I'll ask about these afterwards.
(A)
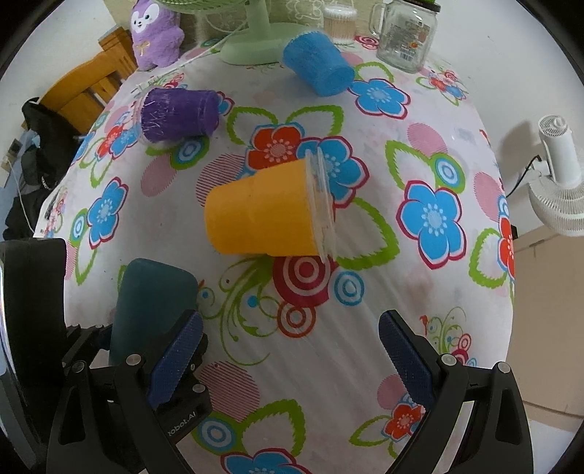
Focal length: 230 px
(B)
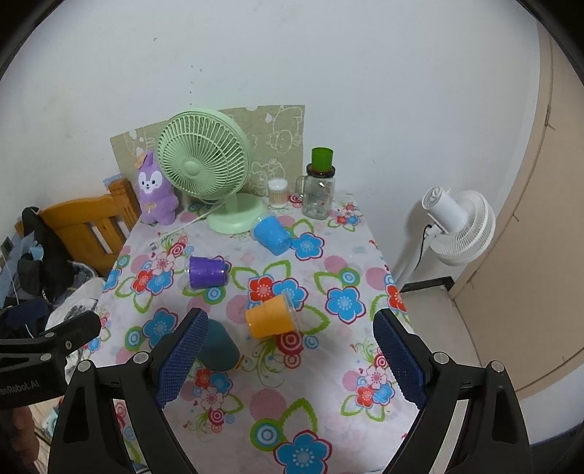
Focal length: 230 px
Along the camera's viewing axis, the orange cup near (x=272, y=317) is 34.2 cm out.
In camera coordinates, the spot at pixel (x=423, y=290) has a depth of 128.9 cm.
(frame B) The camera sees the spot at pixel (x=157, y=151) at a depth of 39.1 cm.
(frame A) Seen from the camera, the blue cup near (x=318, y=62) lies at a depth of 17.9 cm.
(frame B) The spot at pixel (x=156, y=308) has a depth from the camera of 40.7 cm.
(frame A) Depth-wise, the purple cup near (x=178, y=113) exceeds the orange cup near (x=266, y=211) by 4.8 cm.
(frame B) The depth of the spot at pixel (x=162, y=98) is 43.1 cm.
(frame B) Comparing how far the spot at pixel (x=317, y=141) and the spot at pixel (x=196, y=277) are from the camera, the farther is the spot at pixel (x=317, y=141).
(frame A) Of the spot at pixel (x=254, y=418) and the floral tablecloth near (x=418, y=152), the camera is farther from the floral tablecloth near (x=418, y=152).
